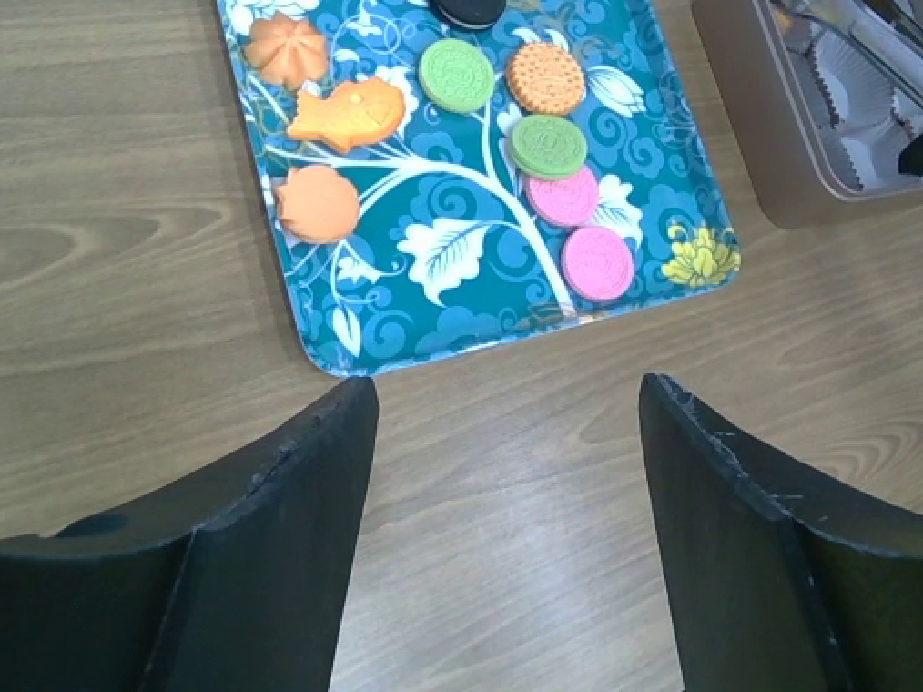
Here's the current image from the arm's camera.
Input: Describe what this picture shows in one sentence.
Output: Two dark gripper fingers reach over a wood-grain surface towards a teal floral tray holding colourful cookie-shaped items, with part of a brownish-grey container at the upper right.
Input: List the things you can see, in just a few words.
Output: Floral tray, toy-like cookies, brownish-grey container, dark gripper fingers, wooden surface
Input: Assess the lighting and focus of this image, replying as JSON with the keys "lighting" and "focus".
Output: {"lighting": "bright enough to see clearly, with a soft glare on the wood surface", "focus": "slightly soft, but objects are recognisable"}
Input: How much left-right adjustment before the fingers are lined up with the cookies seen at (457, 73)?
Output: 2.9cm to the left
